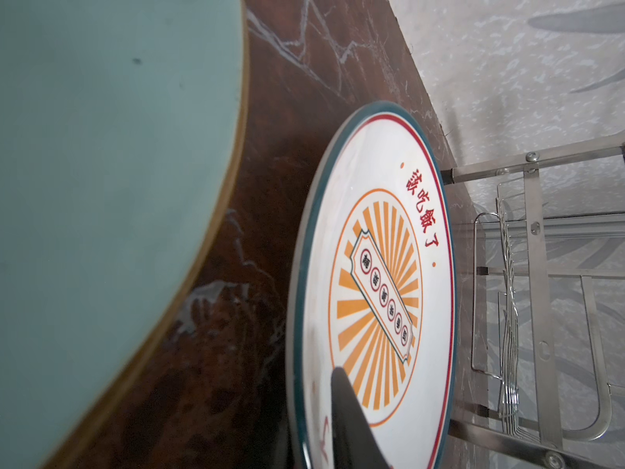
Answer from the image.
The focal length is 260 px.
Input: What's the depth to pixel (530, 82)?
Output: Depth: 0.288 meters.
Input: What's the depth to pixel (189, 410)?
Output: Depth: 0.072 meters.
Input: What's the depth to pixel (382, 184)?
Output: Depth: 0.150 meters.
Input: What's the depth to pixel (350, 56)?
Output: Depth: 0.150 meters.
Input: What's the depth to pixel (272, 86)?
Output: Depth: 0.101 meters.
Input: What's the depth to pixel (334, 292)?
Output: Depth: 0.117 meters.
